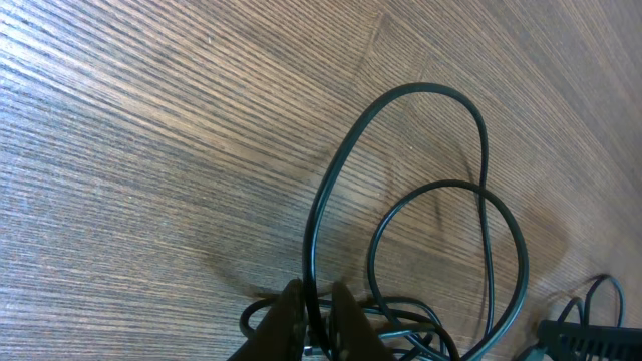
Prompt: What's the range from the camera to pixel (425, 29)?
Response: roughly 17.7 cm

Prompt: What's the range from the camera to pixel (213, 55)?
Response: roughly 12.4 cm

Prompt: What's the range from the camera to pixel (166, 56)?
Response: roughly 11.6 cm

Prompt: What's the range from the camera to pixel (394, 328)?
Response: roughly 18.3 cm

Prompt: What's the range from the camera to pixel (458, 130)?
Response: roughly 20.0 cm

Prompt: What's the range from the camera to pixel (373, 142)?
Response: roughly 16.7 cm

